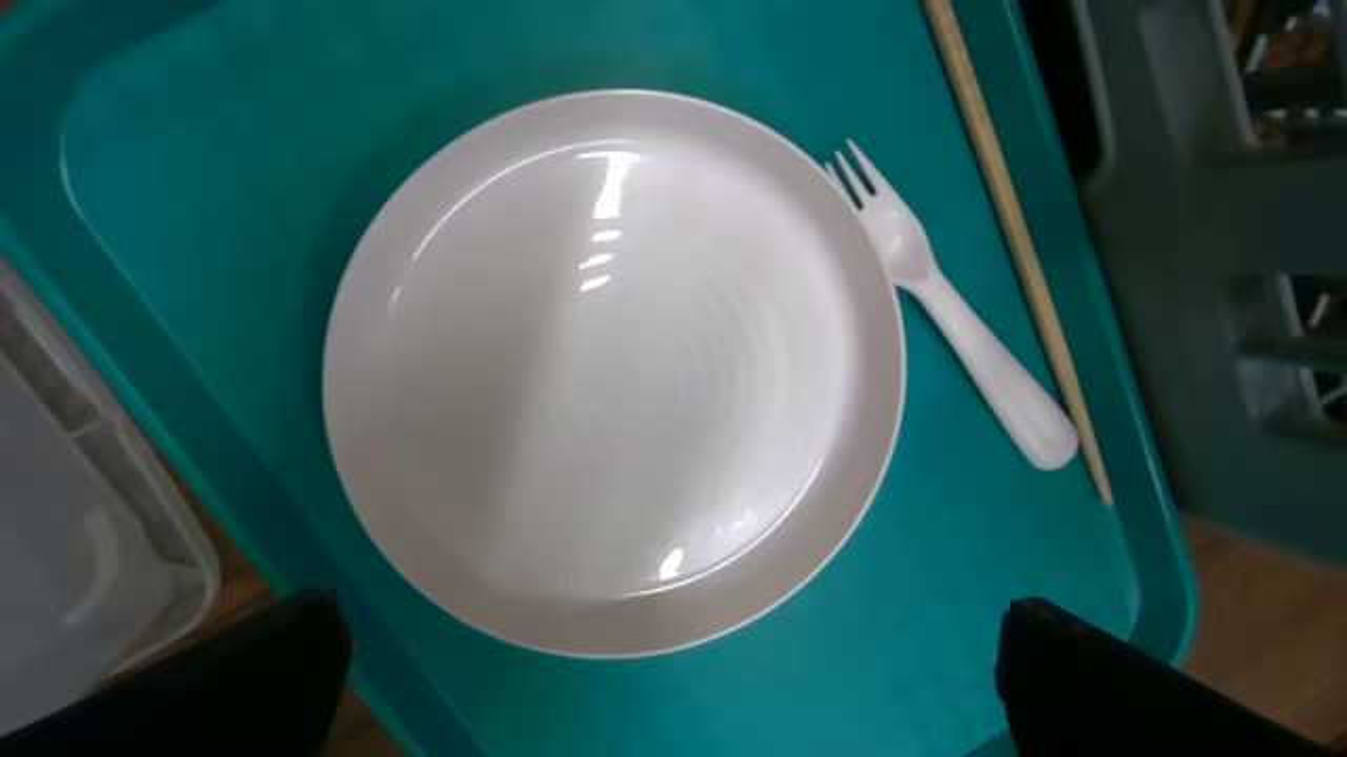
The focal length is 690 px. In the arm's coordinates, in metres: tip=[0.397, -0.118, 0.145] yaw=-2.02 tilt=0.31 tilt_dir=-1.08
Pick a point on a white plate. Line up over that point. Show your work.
White plate: at (615, 381)
Going straight down, the gripper lands at: (595, 392)
Offset right in the picture ≈ 0.007 m
Offset up in the picture ≈ 0.003 m
Picture right, in the arm's axes = (cos(yaw), sin(yaw)) = (cos(-2.02), sin(-2.02)) = (-0.434, -0.901)
Picture up, in the arm's axes = (-sin(yaw), cos(yaw)) = (0.901, -0.434)
Move = offset right × picture right + offset up × picture up = 0.007 × (-0.434, -0.901) + 0.003 × (0.901, -0.434) = (0.000, -0.008) m
Target = tip + move = (0.397, -0.118) + (0.000, -0.008) = (0.397, -0.126) m
Length of the move = √(0.000² + (-0.008)²) = 0.008 m
Already lined up (within 0.02 m)? 0.008 < 0.02, so yes
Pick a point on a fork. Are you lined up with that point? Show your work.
Fork: at (1032, 417)
Going straight down, the gripper lands at: (595, 392)
Offset right in the picture ≈ 0.167 m
Offset up in the picture ≈ -0.015 m
Picture right, in the arm's axes = (cos(yaw), sin(yaw)) = (cos(-2.02), sin(-2.02)) = (-0.434, -0.901)
Picture up, in the arm's axes = (-sin(yaw), cos(yaw)) = (0.901, -0.434)
Move = offset right × picture right + offset up × picture up = 0.167 × (-0.434, -0.901) + (-0.015) × (0.901, -0.434) = (-0.086, -0.144) m
Target = tip + move = (0.397, -0.118) + (-0.086, -0.144) = (0.311, -0.262) m
Length of the move = √((-0.086)² + (-0.144)²) = 0.168 m
Lined up (within 0.02 m)? 0.168 ≥ 0.02, so no
